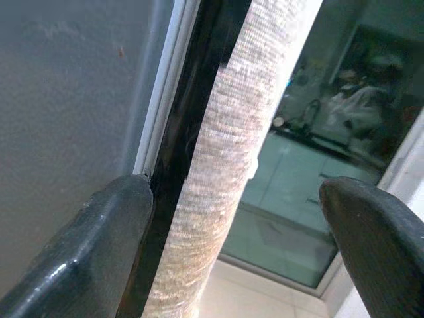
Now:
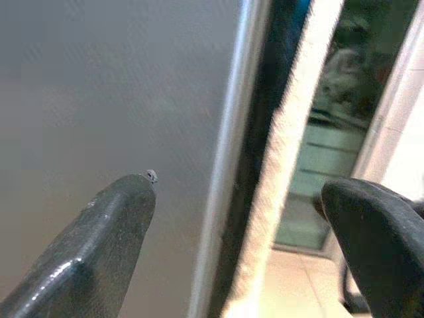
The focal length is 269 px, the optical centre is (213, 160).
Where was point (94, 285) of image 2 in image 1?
on the gripper
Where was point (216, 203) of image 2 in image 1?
hidden
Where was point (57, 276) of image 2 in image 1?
on the gripper
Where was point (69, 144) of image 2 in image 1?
out of view
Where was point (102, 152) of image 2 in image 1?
out of view
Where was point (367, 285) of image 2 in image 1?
on the gripper
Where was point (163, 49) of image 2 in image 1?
out of view
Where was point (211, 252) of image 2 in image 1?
hidden
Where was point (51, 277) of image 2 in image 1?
on the gripper
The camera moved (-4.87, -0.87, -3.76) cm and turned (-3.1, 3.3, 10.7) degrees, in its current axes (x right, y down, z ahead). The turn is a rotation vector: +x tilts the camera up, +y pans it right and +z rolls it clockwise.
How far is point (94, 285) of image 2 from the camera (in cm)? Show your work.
In image 1: it moves with the camera, so can't triangulate
Depth ≈ 5.9 cm
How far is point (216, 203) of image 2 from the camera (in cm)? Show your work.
In image 1: hidden, so can't triangulate
Depth ≈ 16.8 cm
